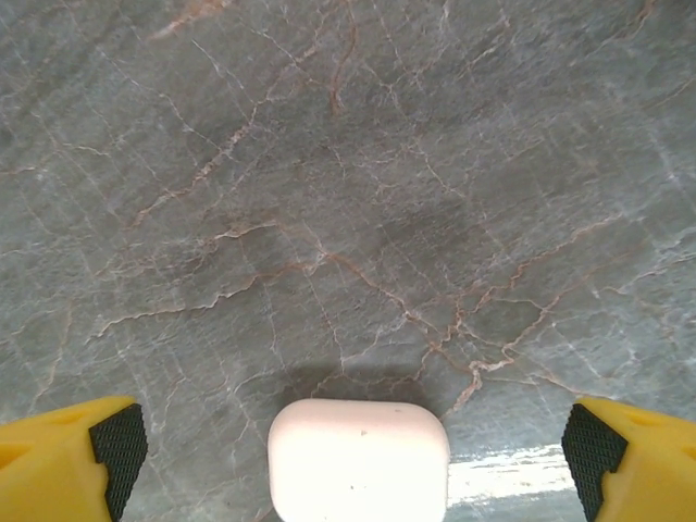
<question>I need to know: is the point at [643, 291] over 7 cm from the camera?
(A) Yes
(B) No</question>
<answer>(A) Yes</answer>
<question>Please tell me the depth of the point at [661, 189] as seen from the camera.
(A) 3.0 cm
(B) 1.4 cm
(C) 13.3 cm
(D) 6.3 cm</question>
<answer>(C) 13.3 cm</answer>
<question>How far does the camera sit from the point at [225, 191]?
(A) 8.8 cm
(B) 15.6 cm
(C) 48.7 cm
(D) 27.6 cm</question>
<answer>(B) 15.6 cm</answer>
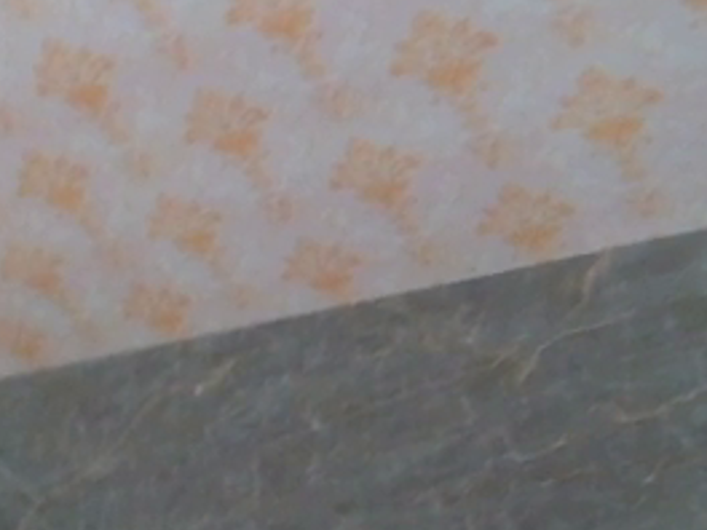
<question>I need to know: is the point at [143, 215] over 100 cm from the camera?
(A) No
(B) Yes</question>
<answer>(A) No</answer>
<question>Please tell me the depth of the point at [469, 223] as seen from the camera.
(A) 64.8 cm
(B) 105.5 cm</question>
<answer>(A) 64.8 cm</answer>
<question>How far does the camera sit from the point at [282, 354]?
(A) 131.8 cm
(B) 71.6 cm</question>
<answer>(B) 71.6 cm</answer>
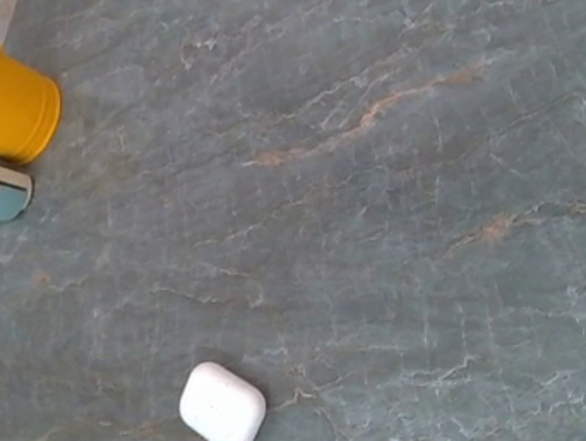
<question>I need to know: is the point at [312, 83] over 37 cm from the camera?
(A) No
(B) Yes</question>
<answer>(B) Yes</answer>
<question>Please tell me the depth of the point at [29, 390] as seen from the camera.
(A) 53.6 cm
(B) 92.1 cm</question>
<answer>(A) 53.6 cm</answer>
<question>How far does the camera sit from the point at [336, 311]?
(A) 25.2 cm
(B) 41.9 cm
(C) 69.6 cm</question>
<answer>(B) 41.9 cm</answer>
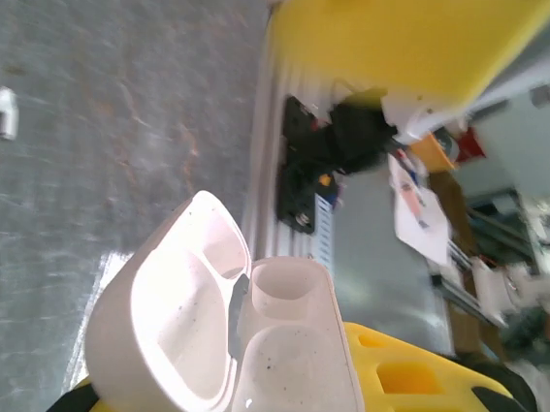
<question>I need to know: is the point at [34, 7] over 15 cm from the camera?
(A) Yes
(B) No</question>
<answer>(A) Yes</answer>
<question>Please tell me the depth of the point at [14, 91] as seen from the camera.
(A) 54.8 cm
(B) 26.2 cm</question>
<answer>(B) 26.2 cm</answer>
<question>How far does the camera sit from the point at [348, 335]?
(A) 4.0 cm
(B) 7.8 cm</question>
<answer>(B) 7.8 cm</answer>
